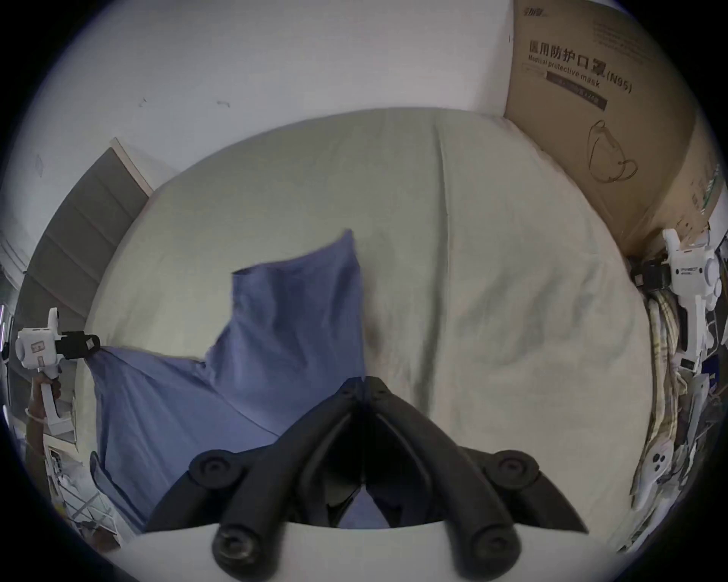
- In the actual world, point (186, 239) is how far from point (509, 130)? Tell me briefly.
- 0.821 metres or so.
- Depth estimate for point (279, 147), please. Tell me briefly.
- Roughly 0.429 metres.
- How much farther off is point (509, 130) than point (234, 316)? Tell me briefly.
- Just about 0.180 metres.
